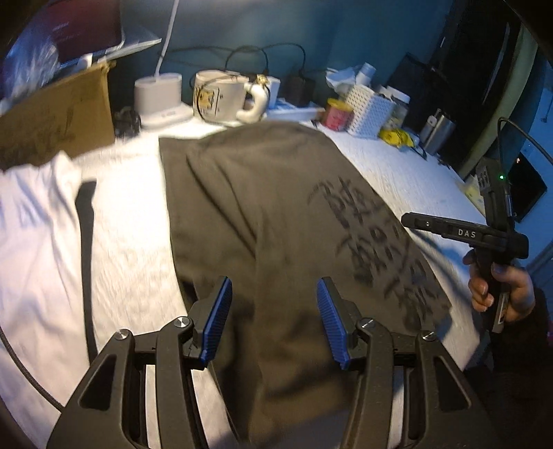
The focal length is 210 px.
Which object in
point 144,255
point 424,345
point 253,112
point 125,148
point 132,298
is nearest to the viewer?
point 424,345

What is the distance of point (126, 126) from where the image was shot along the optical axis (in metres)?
0.24

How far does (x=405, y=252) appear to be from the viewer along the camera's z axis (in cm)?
22.0

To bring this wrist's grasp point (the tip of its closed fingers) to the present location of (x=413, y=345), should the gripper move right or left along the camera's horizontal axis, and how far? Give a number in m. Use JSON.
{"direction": "right", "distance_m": 0.057}

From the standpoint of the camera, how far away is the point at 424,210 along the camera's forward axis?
0.31 meters

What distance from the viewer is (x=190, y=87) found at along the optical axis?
32.4cm

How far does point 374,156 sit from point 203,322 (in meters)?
0.44

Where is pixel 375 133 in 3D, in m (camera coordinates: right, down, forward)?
(0.248, -0.235, 0.444)

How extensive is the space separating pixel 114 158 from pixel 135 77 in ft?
0.60

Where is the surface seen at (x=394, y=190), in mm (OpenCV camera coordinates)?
(209, -66, 325)

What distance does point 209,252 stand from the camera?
159mm

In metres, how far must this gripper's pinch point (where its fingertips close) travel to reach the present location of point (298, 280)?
0.03

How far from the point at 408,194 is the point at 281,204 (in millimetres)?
273

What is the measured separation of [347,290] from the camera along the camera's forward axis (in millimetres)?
165

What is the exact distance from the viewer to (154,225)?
175mm

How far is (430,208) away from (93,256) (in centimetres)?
49.9

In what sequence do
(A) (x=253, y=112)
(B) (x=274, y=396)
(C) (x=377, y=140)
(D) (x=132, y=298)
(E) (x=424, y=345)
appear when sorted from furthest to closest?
(C) (x=377, y=140) → (A) (x=253, y=112) → (D) (x=132, y=298) → (B) (x=274, y=396) → (E) (x=424, y=345)

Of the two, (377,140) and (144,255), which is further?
(377,140)

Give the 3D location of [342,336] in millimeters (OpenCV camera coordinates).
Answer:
(26, 41, 71)

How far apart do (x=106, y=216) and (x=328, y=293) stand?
211 millimetres

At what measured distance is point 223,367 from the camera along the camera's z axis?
4.33 inches

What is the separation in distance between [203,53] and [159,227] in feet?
1.14

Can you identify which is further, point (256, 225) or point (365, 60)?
point (365, 60)

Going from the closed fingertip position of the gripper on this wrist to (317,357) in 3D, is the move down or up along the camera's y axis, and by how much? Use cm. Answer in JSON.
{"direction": "down", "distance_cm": 4.8}

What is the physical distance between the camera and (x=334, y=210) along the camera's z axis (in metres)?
0.23

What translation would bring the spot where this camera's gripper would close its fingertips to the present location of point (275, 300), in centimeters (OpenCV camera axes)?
(0.1, 1.5, 0.9)

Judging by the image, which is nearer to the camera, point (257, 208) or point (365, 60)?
point (257, 208)
